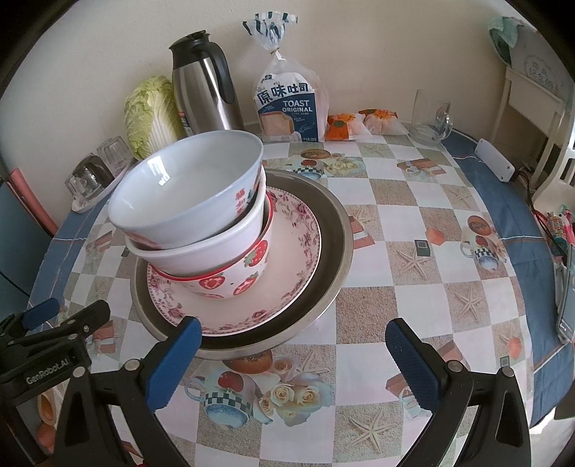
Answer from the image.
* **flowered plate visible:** Yes
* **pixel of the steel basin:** (334, 252)
